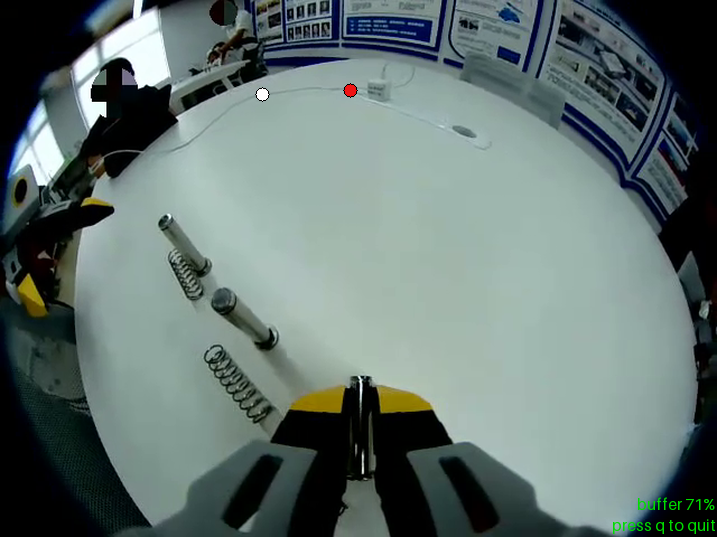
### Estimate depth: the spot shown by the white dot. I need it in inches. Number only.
15.1

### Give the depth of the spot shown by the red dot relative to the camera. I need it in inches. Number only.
14.8

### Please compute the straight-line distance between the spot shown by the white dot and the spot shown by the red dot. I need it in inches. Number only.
8.1

